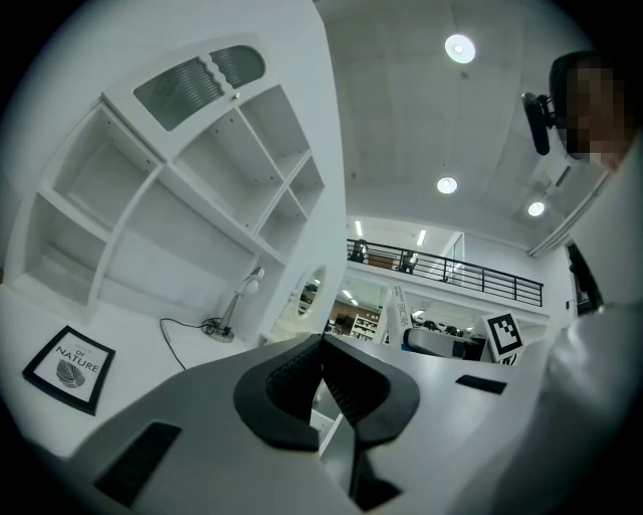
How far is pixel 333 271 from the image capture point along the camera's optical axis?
84.71 inches

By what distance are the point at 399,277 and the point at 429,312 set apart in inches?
73.41

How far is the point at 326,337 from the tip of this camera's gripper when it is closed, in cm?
1.2

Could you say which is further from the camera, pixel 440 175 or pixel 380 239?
pixel 380 239

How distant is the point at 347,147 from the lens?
4.044 meters

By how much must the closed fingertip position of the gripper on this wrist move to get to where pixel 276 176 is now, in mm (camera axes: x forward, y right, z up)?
(551, -218, 448)

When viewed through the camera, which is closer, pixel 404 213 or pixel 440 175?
pixel 440 175

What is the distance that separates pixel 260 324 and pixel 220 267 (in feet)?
1.228

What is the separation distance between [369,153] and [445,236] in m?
3.964

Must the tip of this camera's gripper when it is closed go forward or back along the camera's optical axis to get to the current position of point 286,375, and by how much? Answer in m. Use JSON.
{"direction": "back", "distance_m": 0.043}

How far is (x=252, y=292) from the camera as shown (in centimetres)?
61.4

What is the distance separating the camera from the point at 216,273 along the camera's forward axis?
0.711 meters

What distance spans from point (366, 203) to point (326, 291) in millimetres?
4237

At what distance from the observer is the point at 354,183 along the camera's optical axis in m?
5.107

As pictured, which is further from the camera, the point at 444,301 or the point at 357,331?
the point at 357,331

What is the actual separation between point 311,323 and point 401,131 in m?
4.797

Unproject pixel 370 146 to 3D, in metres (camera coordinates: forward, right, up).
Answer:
(3.758, 1.455, 3.310)

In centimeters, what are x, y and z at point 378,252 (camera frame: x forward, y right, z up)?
(465.2, 182.9, 18.2)

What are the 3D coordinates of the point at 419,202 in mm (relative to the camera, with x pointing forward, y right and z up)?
(4373, 3285, 1867)

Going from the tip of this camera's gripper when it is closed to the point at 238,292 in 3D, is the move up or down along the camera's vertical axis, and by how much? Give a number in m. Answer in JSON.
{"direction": "down", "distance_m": 0.118}

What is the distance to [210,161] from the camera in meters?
0.540

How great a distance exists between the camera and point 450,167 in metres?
3.060

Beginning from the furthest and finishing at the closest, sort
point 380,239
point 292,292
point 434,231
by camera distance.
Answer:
point 380,239 > point 434,231 > point 292,292

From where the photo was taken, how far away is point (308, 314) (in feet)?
5.531

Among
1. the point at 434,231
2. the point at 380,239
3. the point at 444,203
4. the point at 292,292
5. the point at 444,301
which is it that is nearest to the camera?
the point at 292,292

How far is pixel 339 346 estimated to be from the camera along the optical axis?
88 millimetres

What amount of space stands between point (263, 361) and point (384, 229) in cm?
635.0
